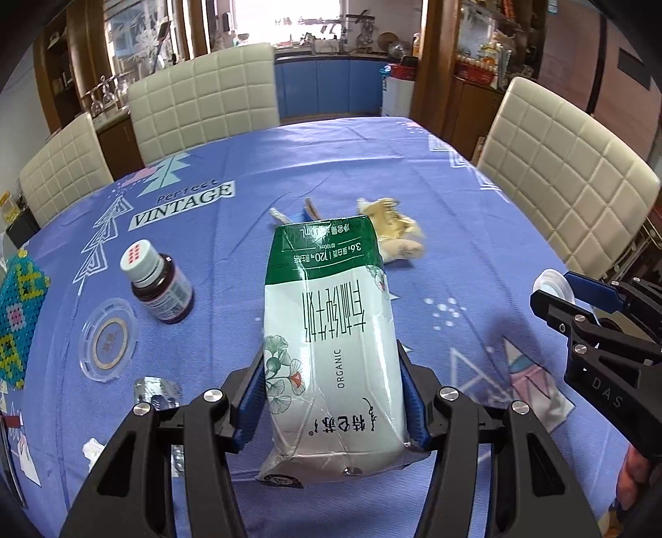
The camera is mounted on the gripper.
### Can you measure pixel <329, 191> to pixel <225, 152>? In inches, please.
9.2 inches.

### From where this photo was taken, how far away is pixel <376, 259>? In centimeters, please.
10.7 centimeters.

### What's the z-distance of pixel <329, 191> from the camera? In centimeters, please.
29.0 centimeters.

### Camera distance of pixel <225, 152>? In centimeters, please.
37.6 centimeters.

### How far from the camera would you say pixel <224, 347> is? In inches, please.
7.0 inches.

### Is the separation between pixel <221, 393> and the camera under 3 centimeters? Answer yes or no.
No.

